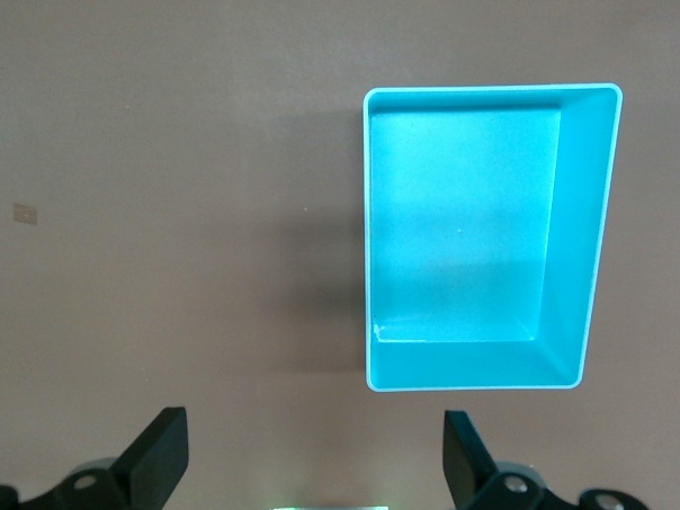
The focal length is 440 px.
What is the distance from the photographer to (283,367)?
0.59 meters

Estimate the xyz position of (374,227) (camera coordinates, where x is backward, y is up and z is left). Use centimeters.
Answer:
(-54.0, 3.3, -4.3)

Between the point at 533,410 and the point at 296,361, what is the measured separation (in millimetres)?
336

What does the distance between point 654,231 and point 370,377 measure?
0.40 metres

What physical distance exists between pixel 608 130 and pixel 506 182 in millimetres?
126

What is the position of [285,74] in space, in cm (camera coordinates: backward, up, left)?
(-49.8, 20.4, 6.2)

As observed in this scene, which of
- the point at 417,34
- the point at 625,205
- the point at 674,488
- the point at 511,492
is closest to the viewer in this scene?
the point at 511,492

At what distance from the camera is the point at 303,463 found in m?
0.63

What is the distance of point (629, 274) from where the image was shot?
543mm

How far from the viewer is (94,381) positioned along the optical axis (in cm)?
60.6

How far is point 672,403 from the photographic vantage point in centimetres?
58.7

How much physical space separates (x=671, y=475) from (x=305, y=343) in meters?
0.57

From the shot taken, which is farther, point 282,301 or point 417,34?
point 282,301

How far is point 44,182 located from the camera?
1.767 feet

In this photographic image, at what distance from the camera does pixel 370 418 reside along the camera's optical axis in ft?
1.99

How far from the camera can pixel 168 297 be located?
22.47 inches

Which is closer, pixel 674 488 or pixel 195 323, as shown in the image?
pixel 195 323

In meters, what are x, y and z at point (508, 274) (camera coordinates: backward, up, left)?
(-0.548, -0.025, -0.214)

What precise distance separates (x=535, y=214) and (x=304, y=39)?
34.0 centimetres

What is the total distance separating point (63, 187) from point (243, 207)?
0.22 m

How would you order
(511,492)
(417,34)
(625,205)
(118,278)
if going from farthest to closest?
1. (118,278)
2. (625,205)
3. (417,34)
4. (511,492)

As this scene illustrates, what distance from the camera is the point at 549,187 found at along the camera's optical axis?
520mm
